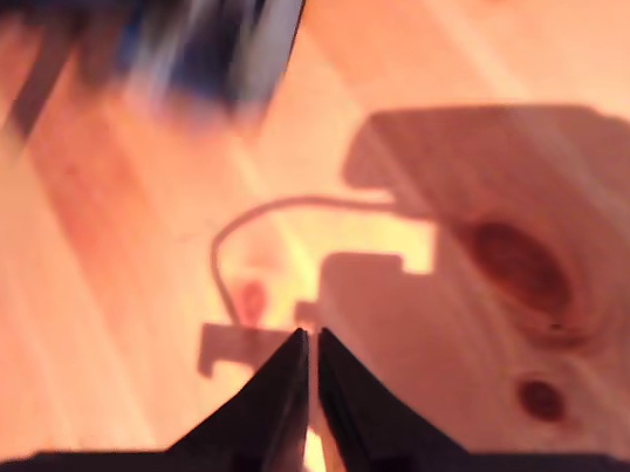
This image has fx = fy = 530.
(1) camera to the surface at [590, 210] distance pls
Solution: 0.166 metres
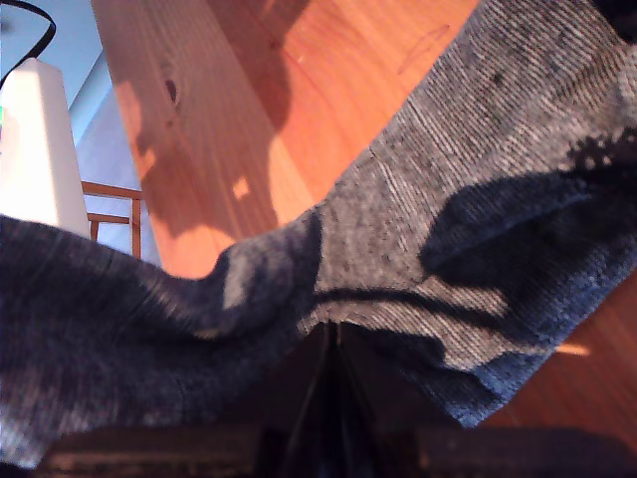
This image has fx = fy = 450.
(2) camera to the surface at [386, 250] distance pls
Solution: 0.121 metres
